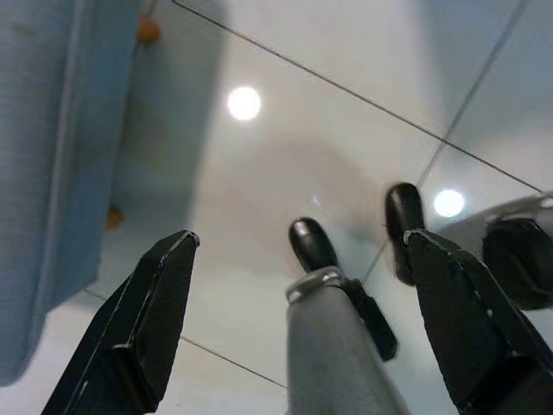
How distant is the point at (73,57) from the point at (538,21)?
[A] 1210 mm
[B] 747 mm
B
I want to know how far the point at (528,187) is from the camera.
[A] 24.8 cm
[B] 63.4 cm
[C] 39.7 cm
B
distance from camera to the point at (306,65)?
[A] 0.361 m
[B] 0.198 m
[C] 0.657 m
C
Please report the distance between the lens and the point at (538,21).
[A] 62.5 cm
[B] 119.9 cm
A
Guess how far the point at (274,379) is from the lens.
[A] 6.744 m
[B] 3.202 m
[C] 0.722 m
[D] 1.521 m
C
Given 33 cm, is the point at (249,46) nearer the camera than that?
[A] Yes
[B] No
B
